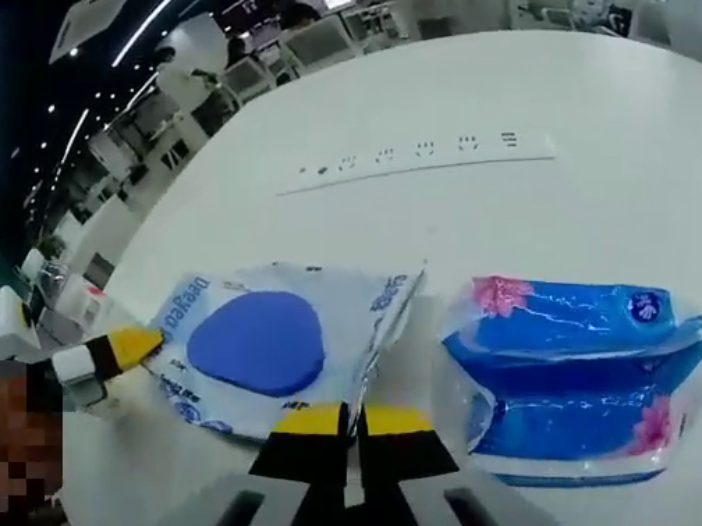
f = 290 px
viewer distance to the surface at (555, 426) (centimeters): 9.2
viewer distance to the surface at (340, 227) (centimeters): 24.4
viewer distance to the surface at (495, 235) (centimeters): 17.8
